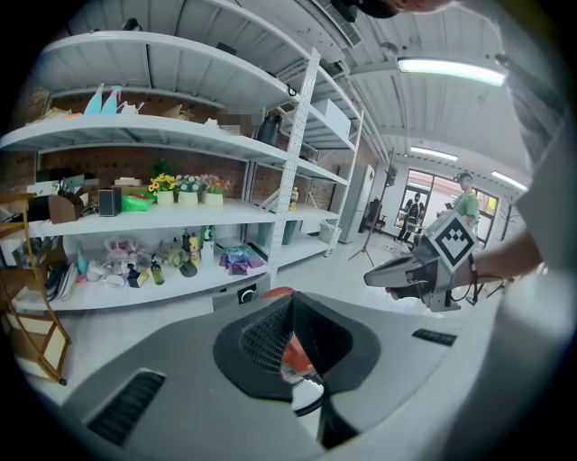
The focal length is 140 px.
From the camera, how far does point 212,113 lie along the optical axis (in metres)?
0.88

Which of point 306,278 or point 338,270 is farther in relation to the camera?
point 338,270

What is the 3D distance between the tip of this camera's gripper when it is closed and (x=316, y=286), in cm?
124.9

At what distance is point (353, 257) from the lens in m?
2.04

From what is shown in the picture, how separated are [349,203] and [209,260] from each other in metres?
2.31

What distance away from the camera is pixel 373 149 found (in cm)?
335.3

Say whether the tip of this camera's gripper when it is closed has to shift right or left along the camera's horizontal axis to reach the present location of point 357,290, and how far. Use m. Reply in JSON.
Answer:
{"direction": "right", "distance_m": 0.689}

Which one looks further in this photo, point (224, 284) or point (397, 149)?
point (397, 149)

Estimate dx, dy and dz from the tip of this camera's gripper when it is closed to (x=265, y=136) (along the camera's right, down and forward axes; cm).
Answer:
(-15.7, -62.2, 62.2)

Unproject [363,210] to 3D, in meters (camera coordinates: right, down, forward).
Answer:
(1.492, -0.393, 2.565)

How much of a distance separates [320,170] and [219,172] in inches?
36.38

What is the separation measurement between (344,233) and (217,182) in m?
2.28

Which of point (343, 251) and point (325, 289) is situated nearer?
point (325, 289)

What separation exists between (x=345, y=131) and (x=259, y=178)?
1.09 meters

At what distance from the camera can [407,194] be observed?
4.02 metres

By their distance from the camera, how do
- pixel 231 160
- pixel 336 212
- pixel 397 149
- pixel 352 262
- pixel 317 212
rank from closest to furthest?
pixel 231 160
pixel 317 212
pixel 352 262
pixel 336 212
pixel 397 149

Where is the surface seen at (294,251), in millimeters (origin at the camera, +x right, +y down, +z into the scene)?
(45, 234, 1429)

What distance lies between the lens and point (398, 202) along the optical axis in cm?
418.5

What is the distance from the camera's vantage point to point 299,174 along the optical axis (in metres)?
1.74

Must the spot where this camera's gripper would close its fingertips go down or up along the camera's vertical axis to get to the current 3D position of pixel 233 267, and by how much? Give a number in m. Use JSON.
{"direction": "down", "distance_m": 0.220}

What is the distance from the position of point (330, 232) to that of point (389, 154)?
4568 mm

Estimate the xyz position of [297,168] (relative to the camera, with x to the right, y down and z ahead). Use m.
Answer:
(0.076, -0.591, 1.260)

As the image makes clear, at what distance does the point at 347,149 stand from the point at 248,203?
1.37 meters

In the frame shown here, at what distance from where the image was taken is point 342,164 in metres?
2.48

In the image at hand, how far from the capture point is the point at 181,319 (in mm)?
614

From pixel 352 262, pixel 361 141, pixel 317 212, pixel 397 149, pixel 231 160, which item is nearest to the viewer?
pixel 231 160

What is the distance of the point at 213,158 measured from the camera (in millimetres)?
1055
